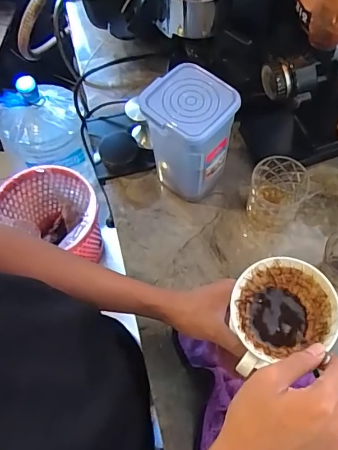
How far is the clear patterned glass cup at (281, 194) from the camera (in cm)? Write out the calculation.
Endpoints: (277, 155), (277, 231)
Actual size ~ 11.7 cm
Size in pixels = 231 - 155 = 76 px
Focal length ~ 430 px
Depth = focal length * actual size / size in pixels = 430 * 11.7 / 76 = 66.2 cm
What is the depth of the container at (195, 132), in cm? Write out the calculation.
Endpoints: (188, 62), (188, 200)
Actual size ~ 20.3 cm
Size in pixels = 200 - 62 = 138 px
Depth = focal length * actual size / size in pixels = 430 * 20.3 / 138 = 63.3 cm
